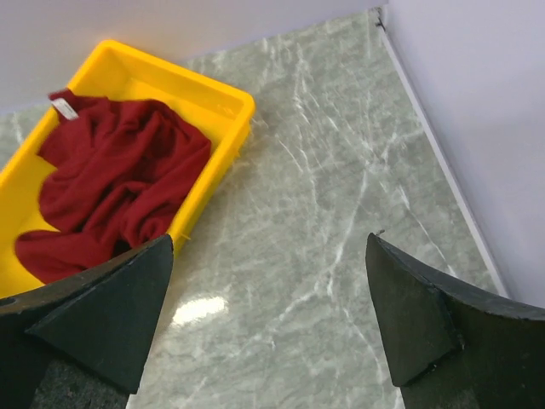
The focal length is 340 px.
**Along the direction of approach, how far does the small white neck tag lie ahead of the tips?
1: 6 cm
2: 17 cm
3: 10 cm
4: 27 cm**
4

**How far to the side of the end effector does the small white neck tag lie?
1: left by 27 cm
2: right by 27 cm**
1

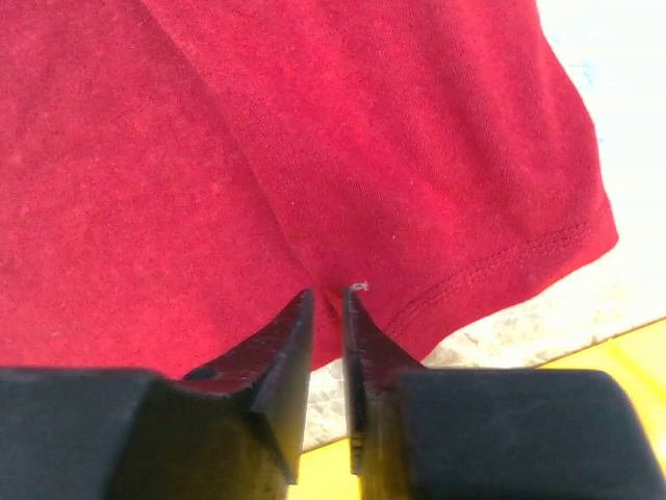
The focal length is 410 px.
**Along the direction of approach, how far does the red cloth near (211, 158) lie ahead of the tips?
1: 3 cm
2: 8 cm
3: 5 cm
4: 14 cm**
1

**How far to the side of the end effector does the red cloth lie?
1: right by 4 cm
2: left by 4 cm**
2

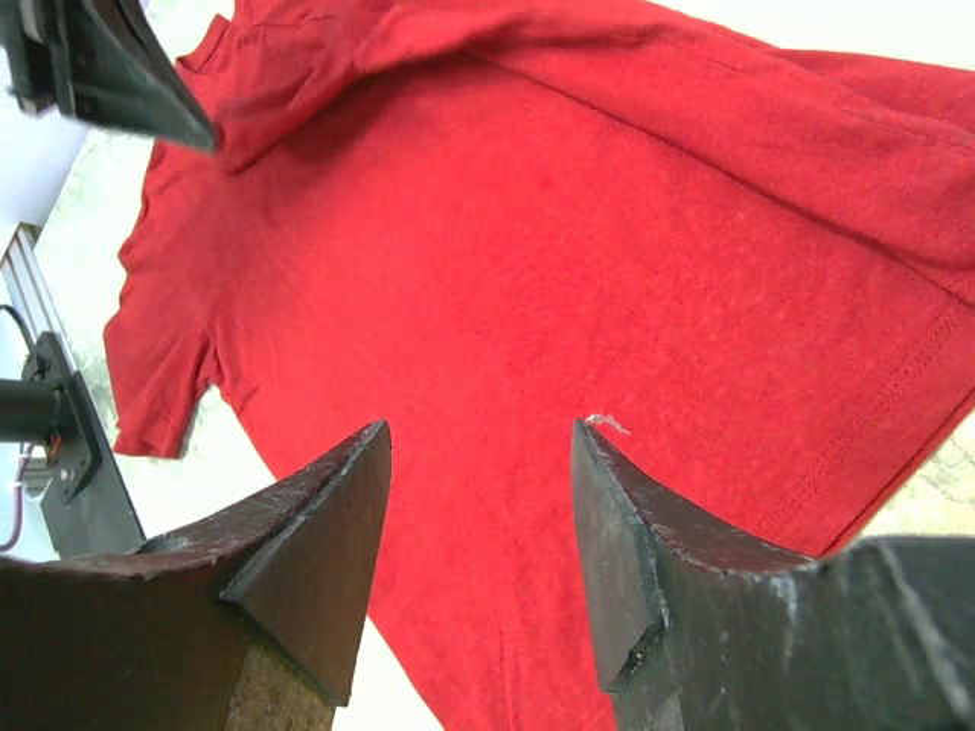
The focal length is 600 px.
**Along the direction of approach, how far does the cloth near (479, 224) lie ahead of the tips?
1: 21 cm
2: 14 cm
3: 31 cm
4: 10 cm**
1

